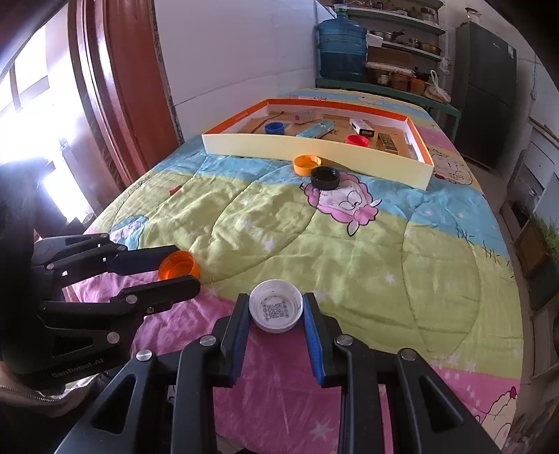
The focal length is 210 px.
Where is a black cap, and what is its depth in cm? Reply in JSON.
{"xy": [324, 177], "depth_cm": 20.9}
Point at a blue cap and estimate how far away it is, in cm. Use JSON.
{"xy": [274, 127], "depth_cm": 30.9}
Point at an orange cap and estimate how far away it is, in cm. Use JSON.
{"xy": [306, 163], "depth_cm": 23.2}
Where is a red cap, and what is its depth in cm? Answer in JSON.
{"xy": [356, 140], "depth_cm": 26.7}
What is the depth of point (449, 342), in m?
0.10
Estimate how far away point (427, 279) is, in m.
0.13
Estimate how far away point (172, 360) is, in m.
0.07
